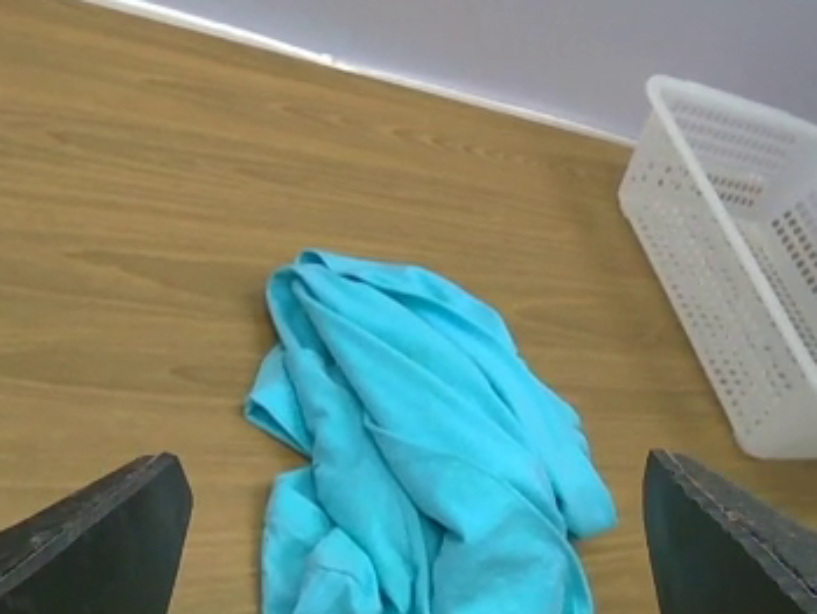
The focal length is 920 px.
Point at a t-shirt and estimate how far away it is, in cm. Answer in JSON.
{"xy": [397, 407], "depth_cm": 46.2}
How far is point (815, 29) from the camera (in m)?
0.85
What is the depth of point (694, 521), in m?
0.12
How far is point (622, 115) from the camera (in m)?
0.88
